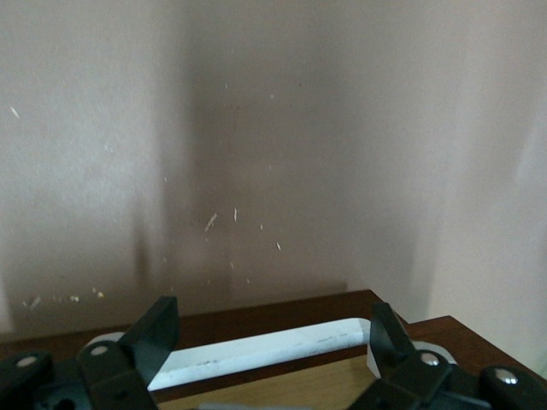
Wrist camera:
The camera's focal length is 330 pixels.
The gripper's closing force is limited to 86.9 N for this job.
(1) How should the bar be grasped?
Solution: Close the fingers gently around it.
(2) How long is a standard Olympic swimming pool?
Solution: A standard Olympic swimming pool is 50 metres long.
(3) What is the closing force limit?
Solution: The closing force limit is 86.9 N.
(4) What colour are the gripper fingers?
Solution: The gripper fingers are black.
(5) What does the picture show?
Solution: A white bar-shaped handle on a brown wooden surface sits between two black gripper fingers, in front of a scuffed, pale wall or panel.
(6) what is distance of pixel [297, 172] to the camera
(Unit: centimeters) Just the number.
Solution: 28.5
